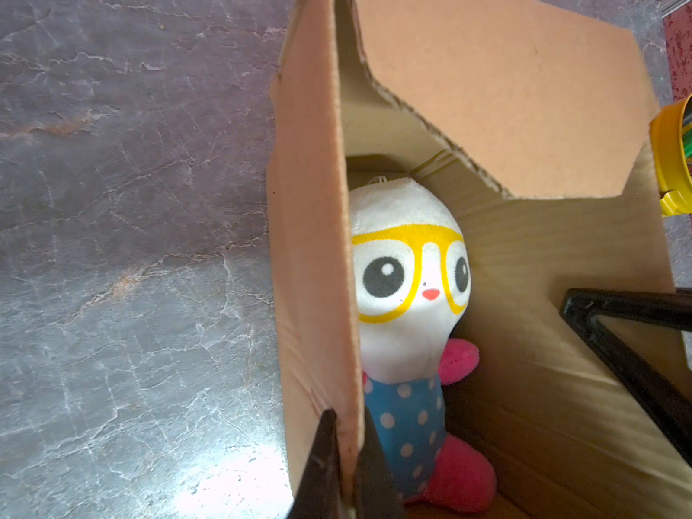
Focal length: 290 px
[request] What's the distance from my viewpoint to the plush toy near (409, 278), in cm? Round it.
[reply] About 16 centimetres.
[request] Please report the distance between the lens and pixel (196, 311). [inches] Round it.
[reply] About 8 inches.
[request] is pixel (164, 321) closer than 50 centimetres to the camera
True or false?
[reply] True.
